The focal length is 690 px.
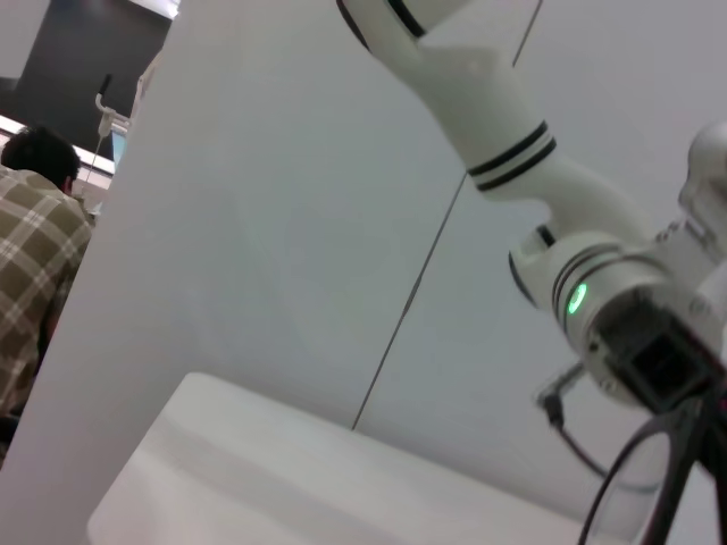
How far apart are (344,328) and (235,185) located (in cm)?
20.4

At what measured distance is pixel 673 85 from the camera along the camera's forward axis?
0.787 meters

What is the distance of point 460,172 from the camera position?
0.783 meters

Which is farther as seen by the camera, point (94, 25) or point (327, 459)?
point (94, 25)

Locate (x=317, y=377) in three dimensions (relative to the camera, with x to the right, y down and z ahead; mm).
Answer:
(-62, 119, 792)

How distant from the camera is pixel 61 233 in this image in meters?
1.138

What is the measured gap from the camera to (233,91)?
0.769m

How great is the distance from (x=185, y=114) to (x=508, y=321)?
435mm

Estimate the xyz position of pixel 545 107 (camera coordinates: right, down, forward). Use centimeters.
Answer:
(19.7, -18.9, 78.2)

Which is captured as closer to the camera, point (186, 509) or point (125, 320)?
point (186, 509)

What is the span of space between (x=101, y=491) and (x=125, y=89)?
60.86 inches

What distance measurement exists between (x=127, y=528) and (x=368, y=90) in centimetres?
51.6

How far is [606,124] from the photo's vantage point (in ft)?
2.583

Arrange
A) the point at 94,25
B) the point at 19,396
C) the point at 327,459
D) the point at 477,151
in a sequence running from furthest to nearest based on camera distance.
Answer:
the point at 94,25
the point at 19,396
the point at 327,459
the point at 477,151

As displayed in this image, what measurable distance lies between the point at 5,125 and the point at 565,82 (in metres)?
1.853

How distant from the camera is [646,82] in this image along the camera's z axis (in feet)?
2.575

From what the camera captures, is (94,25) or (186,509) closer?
(186,509)

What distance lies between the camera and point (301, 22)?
2.514 ft

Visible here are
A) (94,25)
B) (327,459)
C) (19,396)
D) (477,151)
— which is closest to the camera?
(477,151)

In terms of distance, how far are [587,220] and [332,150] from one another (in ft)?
1.209

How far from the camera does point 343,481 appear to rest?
648 millimetres

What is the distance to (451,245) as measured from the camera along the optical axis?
2.588ft

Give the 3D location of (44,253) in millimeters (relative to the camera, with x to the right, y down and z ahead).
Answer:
(-522, -33, 1111)
